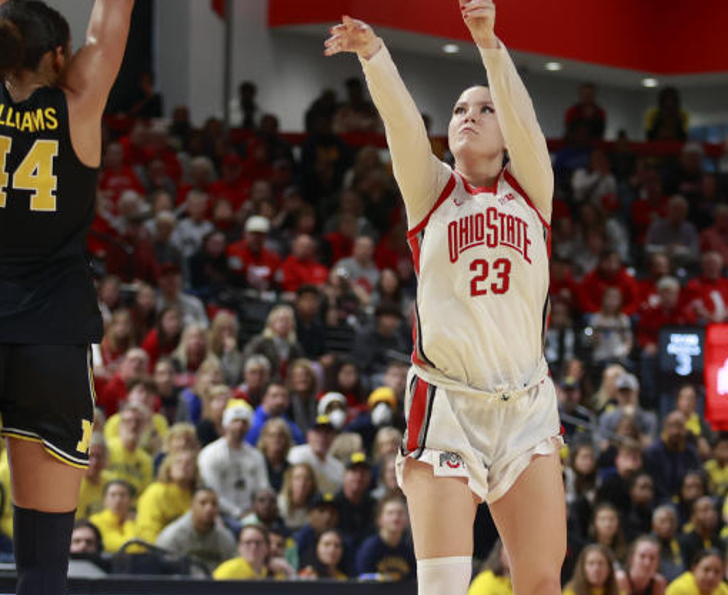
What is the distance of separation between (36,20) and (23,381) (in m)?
0.91

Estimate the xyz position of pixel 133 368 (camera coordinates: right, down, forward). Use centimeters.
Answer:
(-163, 50, 1492)

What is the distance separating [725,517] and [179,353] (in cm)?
462

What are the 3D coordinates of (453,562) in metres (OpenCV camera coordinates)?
(0.27, 0.80, 6.42)

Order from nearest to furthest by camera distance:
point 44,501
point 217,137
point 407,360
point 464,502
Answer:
point 44,501 → point 464,502 → point 407,360 → point 217,137

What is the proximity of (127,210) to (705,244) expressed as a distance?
24.1 feet

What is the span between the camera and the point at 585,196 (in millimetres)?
24141

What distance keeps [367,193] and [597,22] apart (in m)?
7.88

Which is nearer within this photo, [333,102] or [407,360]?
[407,360]

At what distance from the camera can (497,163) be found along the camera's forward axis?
684 cm

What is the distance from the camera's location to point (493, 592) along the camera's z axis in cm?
1340

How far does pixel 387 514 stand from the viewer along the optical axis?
13.4 meters

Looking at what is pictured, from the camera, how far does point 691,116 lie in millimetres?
30720

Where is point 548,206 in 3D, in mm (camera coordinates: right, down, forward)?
(597, -295, 6875)

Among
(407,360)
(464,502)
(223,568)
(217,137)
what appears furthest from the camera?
(217,137)

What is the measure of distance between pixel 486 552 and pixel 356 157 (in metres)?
9.30

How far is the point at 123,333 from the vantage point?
15780 mm

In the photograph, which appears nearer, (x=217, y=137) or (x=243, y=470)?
(x=243, y=470)

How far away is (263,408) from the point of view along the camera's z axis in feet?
50.0

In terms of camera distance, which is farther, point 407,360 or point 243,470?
point 407,360

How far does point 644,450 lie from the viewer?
16.7 meters

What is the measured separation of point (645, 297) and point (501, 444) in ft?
49.5

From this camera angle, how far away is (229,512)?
1395 cm
